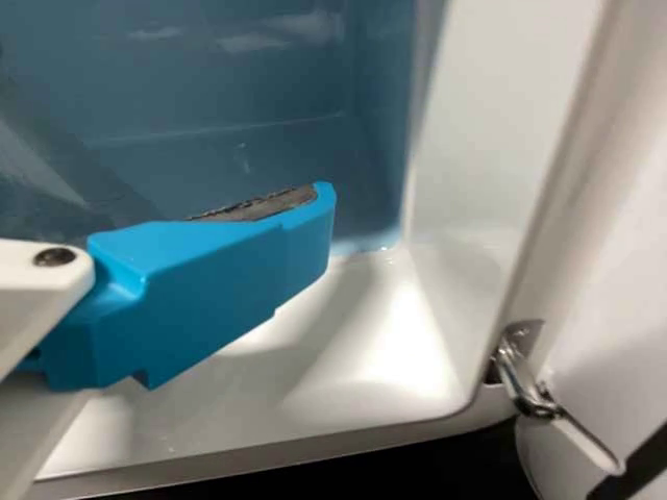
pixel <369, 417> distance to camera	16.7cm
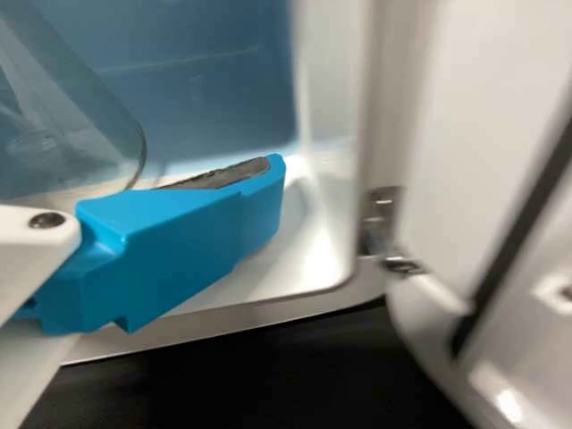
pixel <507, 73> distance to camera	7.5cm
